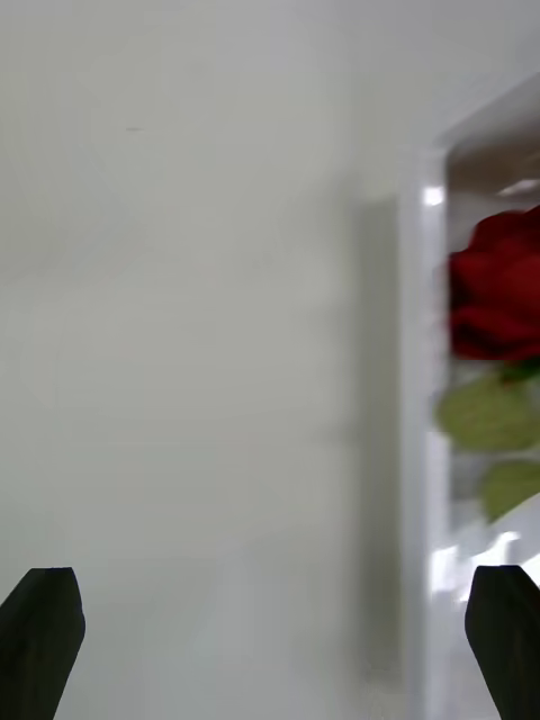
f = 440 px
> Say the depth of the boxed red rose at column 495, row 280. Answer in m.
The image puts the boxed red rose at column 495, row 280 at a depth of 0.205m.
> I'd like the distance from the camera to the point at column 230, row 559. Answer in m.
The distance from the camera to the point at column 230, row 559 comes out to 0.246m.
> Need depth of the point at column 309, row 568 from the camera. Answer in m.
The image puts the point at column 309, row 568 at a depth of 0.251m.
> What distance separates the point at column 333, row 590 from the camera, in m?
The depth of the point at column 333, row 590 is 0.254m.
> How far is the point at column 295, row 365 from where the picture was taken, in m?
From the viewpoint of this photo, the point at column 295, row 365 is 0.242m away.
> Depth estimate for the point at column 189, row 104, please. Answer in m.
The image puts the point at column 189, row 104 at a depth of 0.227m.
